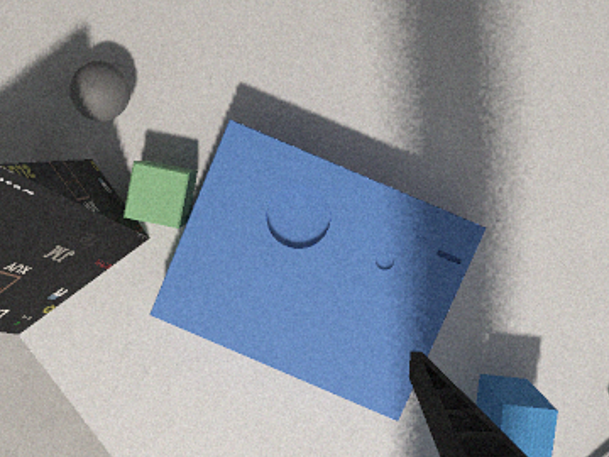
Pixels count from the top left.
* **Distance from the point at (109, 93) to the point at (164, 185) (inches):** 2.9
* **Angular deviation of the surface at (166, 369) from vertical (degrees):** 90
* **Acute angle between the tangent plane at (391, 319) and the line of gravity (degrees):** 90
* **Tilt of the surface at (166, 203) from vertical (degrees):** 90
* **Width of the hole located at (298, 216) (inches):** 1.7
